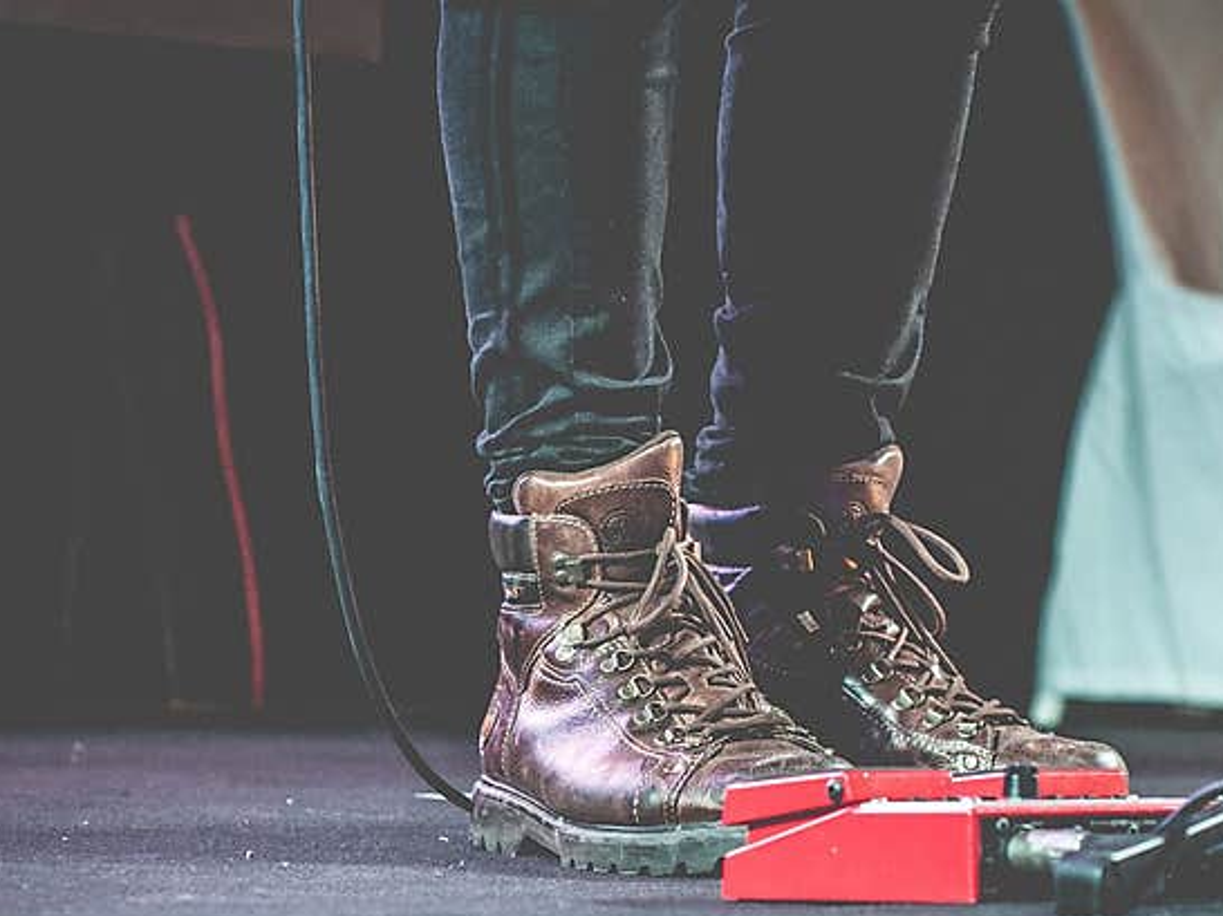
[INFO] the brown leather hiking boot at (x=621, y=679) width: 0.12 m
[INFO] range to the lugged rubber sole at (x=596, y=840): 1.44 m
